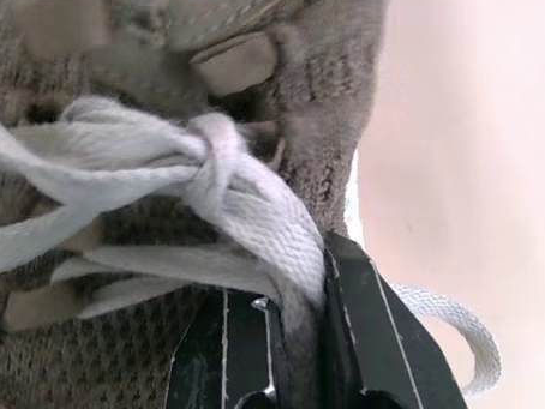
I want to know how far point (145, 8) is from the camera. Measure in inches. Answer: 2.9 inches
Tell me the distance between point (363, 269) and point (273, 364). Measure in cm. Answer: 2.2 centimeters
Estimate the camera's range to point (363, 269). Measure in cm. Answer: 7.6 centimeters
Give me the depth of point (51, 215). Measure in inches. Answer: 2.7 inches
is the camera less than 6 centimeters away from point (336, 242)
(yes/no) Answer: no
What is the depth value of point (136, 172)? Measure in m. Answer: 0.066 meters
